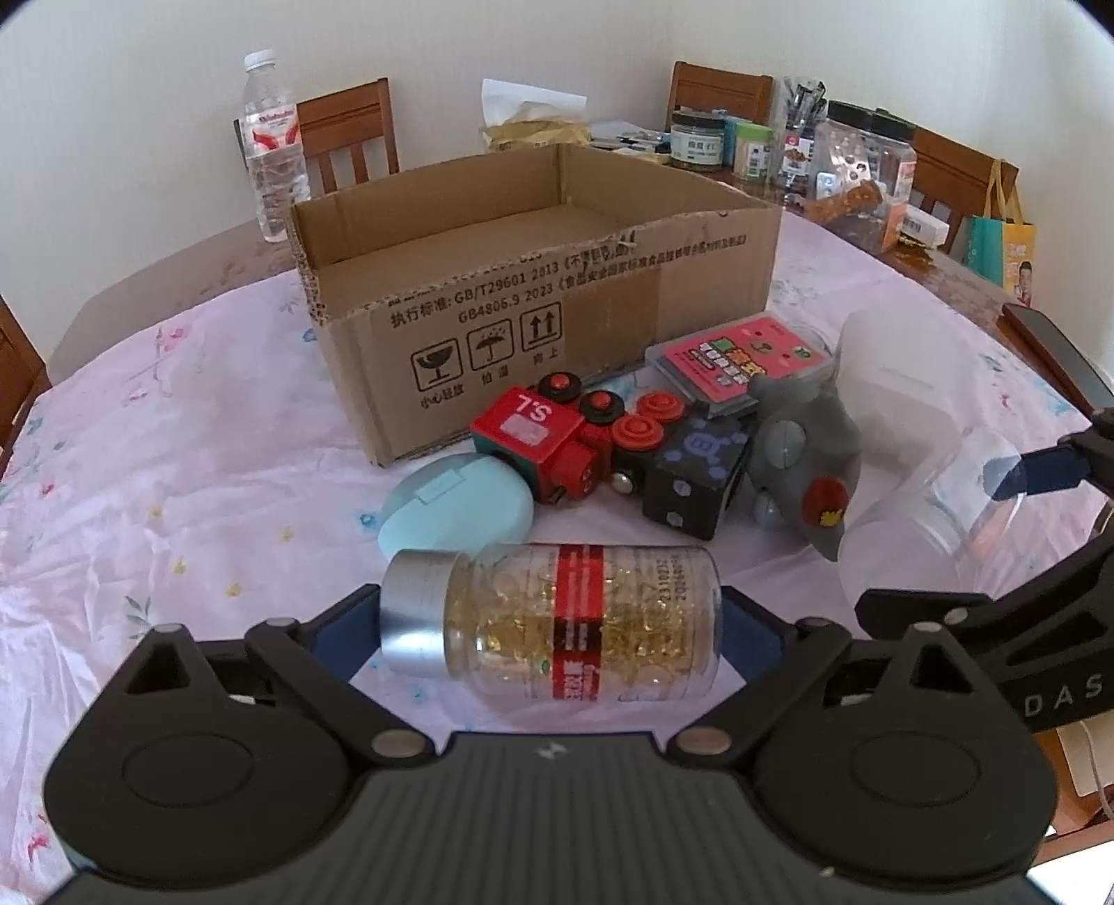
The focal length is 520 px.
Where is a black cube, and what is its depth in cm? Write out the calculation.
Pixel: (696, 479)
Edges: (655, 452), (735, 484)
Apparent span = √((735 - 655)² + (484 - 452)²) = 86 px
Physical span ≈ 3.0 cm
Depth = focal length × physical span / apparent span = 520 × 3.0 / 86 = 18.1 cm
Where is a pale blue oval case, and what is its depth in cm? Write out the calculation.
Pixel: (457, 512)
Edges: (382, 508), (533, 498)
Apparent span = √((533 - 382)² + (508 - 498)²) = 151 px
Physical span ≈ 5.5 cm
Depth = focal length × physical span / apparent span = 520 × 5.5 / 151 = 18.9 cm
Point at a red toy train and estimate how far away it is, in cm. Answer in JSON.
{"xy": [557, 438], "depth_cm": 19.3}
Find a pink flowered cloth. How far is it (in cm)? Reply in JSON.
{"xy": [174, 453], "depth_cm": 22.7}
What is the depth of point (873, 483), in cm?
20.4
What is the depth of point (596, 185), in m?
0.386
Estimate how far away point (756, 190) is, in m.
0.526
